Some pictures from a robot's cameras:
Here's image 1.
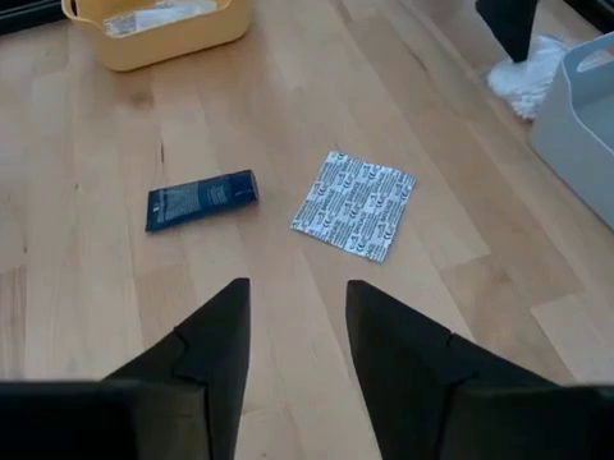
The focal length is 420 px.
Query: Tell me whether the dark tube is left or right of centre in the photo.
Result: left
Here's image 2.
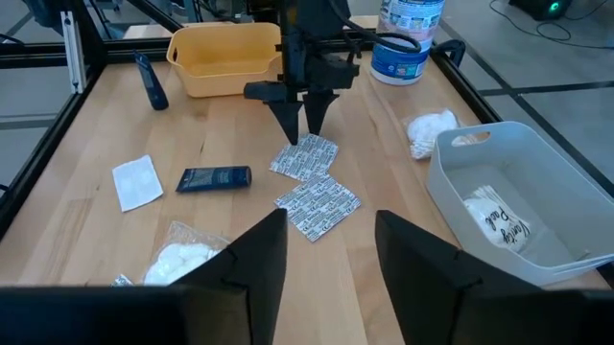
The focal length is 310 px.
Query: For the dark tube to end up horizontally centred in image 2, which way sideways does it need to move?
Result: right
